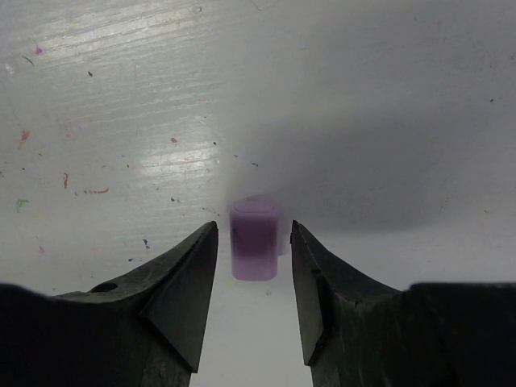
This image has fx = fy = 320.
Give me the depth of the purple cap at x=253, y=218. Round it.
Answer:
Roughly 0.15 metres from the viewpoint.
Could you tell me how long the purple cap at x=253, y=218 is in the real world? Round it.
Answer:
It's 0.04 metres long.
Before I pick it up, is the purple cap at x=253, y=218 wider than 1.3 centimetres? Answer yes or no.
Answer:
yes
